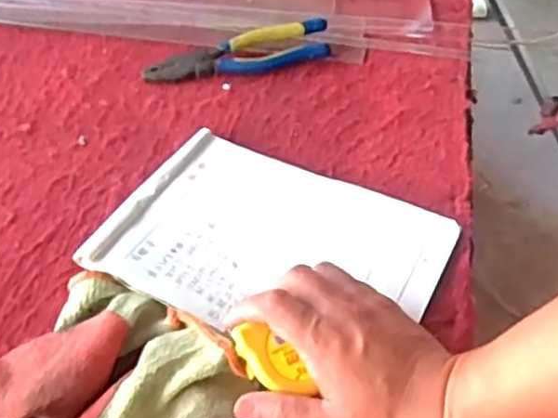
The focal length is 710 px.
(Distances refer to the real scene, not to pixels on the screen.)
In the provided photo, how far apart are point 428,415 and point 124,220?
11.48 inches

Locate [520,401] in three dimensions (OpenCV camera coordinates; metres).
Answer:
(0.142, 0.113, 0.409)

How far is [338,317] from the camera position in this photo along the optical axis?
46.6cm

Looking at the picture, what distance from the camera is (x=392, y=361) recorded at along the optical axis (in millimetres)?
452

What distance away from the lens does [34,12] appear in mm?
839

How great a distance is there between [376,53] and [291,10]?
11.7cm

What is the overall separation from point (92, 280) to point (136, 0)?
417 millimetres

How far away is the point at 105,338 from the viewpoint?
0.51m

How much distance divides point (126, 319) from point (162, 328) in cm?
2.7

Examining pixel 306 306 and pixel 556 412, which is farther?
pixel 306 306

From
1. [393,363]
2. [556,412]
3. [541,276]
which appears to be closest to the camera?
[556,412]

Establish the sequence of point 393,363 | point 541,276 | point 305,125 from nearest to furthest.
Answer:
point 393,363, point 305,125, point 541,276

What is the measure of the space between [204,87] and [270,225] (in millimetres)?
202

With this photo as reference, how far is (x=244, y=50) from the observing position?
2.493ft

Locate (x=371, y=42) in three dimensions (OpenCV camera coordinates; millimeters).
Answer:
(101, -183, 767)

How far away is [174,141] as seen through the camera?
0.69 metres

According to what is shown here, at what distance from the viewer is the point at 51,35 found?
2.665ft

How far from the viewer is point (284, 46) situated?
765mm

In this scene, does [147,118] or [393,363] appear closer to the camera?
[393,363]

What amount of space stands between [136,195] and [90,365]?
6.39 inches

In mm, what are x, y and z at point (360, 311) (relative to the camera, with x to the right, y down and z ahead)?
(54, 68, 470)

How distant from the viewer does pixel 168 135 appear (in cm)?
69.3

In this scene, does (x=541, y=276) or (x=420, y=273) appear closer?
(x=420, y=273)
